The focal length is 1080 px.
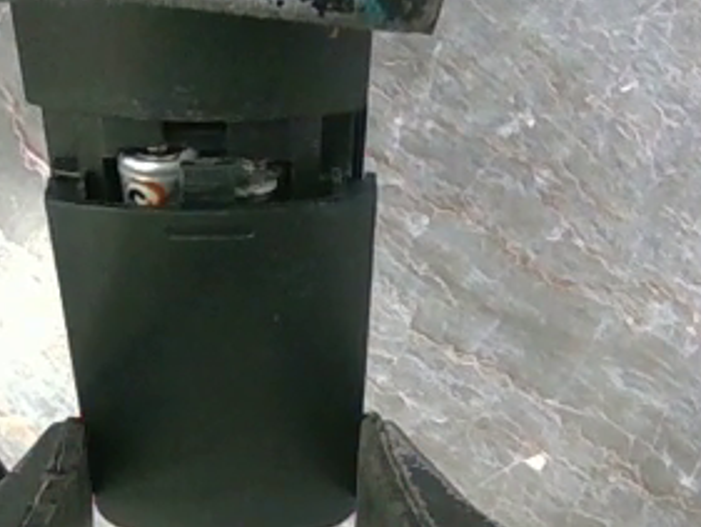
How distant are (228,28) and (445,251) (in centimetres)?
20.2

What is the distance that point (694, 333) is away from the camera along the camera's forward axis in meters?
0.308

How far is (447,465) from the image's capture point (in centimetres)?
30.7

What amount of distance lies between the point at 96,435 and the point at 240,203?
0.132 ft

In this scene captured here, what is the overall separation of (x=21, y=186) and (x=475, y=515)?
0.239 m

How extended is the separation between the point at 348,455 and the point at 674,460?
0.598 ft

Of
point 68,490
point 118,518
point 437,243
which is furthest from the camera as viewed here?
point 437,243

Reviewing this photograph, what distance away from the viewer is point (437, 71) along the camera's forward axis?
0.314 meters

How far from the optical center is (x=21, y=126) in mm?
316

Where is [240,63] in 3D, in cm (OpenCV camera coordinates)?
(-1.2, -2.1, 11.6)

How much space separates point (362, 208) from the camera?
0.436 feet

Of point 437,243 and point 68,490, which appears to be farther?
point 437,243

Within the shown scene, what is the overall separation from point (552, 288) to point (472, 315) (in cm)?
2.3

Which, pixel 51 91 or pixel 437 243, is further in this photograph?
pixel 437 243

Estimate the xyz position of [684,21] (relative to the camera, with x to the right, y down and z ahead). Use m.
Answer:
(0.091, -0.067, 0.313)

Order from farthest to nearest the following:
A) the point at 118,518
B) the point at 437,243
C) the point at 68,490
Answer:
the point at 437,243
the point at 118,518
the point at 68,490

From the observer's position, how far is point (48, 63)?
0.396 feet

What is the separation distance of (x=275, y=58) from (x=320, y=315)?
34mm

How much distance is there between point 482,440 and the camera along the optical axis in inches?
12.11

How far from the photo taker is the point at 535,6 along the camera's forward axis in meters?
0.314

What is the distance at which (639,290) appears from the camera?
1.014 ft

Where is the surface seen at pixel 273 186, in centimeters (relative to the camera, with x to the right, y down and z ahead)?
(-0.9, -0.9, 12.9)
